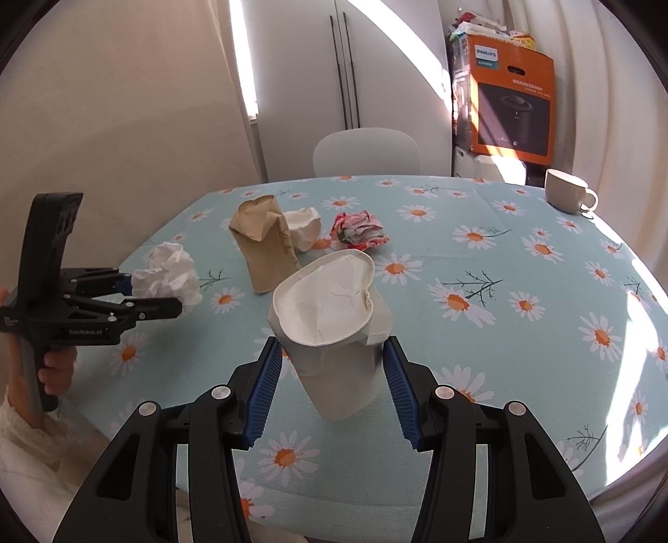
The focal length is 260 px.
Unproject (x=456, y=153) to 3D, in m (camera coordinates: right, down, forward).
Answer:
(0.613, -0.592, 1.092)

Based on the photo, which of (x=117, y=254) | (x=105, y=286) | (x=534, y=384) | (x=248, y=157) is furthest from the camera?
(x=248, y=157)

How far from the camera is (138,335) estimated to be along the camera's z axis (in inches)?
8.72

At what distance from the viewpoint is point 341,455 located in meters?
0.126

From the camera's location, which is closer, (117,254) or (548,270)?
(548,270)

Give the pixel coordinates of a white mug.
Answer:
(565, 196)

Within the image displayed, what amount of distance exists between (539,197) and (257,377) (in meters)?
0.611

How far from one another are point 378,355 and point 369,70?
4.209 ft

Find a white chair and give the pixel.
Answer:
[368,152]

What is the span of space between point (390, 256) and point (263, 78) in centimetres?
128.8

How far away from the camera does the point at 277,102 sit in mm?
1096

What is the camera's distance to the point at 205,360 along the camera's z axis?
0.635 feet

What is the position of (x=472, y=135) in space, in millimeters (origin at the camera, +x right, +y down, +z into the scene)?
(559, -551, 833)

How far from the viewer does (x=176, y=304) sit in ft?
0.615

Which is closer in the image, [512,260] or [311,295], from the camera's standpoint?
[311,295]

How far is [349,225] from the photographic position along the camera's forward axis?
280 mm

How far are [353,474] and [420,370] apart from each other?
0.088 metres

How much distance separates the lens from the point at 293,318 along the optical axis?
0.341 feet

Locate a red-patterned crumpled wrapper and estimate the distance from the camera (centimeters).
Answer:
[359,230], 27.5 centimeters

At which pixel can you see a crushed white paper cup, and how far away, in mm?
(330, 327), 99 mm

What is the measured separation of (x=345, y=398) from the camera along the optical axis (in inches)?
4.65
